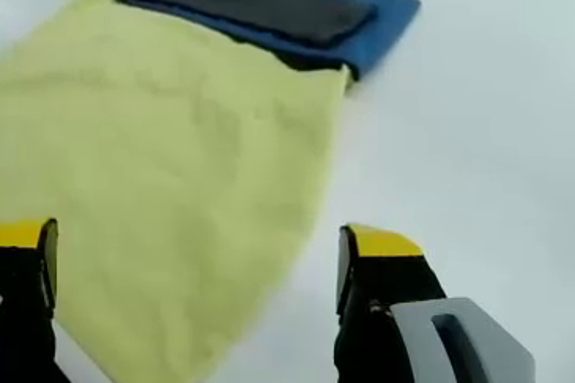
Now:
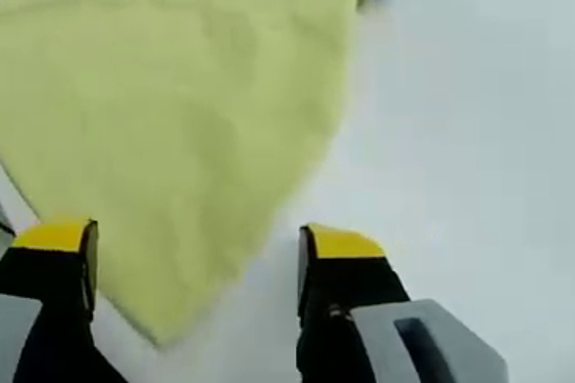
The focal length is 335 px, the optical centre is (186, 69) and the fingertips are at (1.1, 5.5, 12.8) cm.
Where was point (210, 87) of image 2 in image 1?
[196, 185]
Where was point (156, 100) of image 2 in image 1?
[145, 195]
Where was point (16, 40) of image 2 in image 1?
[11, 118]
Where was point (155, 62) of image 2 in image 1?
[144, 155]
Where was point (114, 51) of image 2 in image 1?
[105, 140]
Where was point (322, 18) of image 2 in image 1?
[307, 111]
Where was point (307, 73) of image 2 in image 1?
[290, 172]
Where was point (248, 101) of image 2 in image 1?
[231, 202]
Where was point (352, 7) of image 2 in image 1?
[339, 92]
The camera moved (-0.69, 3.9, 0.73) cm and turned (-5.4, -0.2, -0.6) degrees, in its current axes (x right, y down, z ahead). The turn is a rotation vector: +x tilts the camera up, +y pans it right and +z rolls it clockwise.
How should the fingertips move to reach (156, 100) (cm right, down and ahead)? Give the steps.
Same point in image 1: (145, 195)
Lens distortion: too large to triangulate
Depth by eye ≈ 18.0 cm
Right of the camera = (x - centre x) * depth / focal length = (156 - 186) * 18.0 / 335 = -1.6 cm
Down from the camera = (y - centre y) * depth / focal length = (100 - 69) * 18.0 / 335 = 1.7 cm
Offset = (right, down, depth) - fingertips = (-1.6, 1.7, 18.0) - (1.1, 5.5, 12.8) = (-2.7, -3.8, 5.2) cm
Would closing now pinch that exact spot? no
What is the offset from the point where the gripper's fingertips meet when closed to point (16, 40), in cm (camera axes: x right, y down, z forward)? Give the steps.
Same point in image 1: (11, 118)
Lens distortion: too large to triangulate
Depth by eye ≈ 25.5 cm
Right of the camera ≈ -14.3 cm
Down from the camera ≈ -2.5 cm
Offset = (right, down, depth) - fingertips = (-14.3, -2.5, 25.5) - (1.1, 5.5, 12.8) = (-15.4, -8.0, 12.7) cm
Would closing now pinch that exact spot? no
